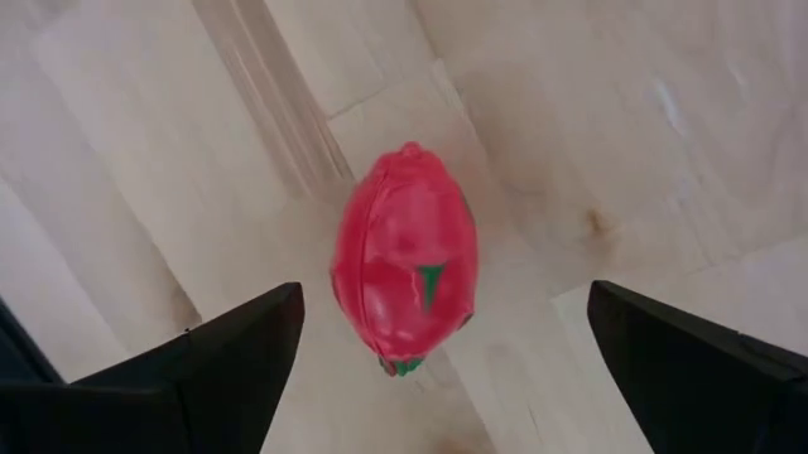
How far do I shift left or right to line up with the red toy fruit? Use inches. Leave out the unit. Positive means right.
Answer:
-0.4
